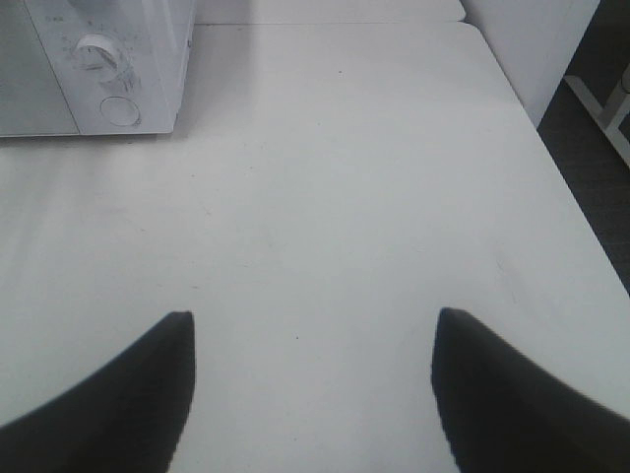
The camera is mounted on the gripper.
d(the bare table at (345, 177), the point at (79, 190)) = 0.259 metres
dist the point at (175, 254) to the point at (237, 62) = 0.300 metres
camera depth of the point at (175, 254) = 0.432 metres
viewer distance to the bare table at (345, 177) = 0.499 metres
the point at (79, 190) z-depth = 0.478 metres
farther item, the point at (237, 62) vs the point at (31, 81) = The point at (237, 62)
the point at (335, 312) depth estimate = 0.399 metres
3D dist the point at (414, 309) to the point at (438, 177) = 0.160 metres
